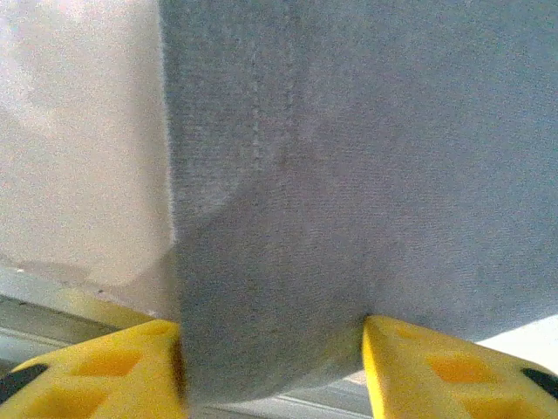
Prompt: Please report the distance between the lens and pixel (x=283, y=361). Reply in plain English.
Response: About 0.084 m.

Prompt: If you measured straight from pixel (x=275, y=187) to the cloth at (x=349, y=175) with a ruler, what would you get? Reply in plain English.
Response: 0.018 m or so.

Prompt: Is it more than 0.2 m from the camera to the cloth at (x=349, y=175)? Write 1 for yes and 0 for no.
Response: 0

Prompt: Pixel (x=268, y=105) vs pixel (x=380, y=321): is the first one farther from the camera? Write 1 for yes and 0 for no.
Response: 0

